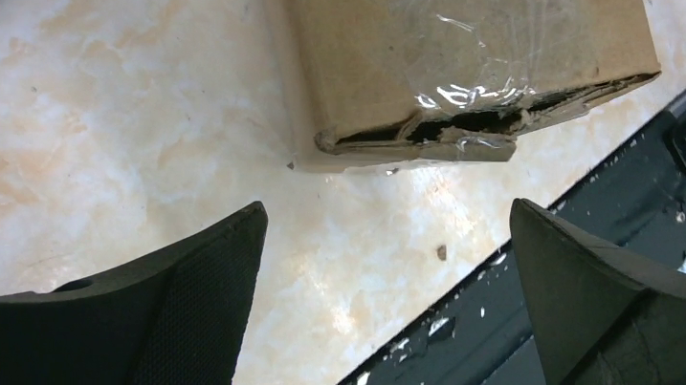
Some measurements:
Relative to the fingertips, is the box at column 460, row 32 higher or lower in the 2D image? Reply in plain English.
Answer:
The box at column 460, row 32 is higher in the 2D image.
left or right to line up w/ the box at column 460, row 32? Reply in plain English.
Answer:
To reach the box at column 460, row 32, the hand has to go right.
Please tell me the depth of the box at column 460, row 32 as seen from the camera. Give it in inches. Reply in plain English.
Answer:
From the lens, the box at column 460, row 32 is about 3.7 inches away.
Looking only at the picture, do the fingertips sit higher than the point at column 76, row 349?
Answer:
Yes.
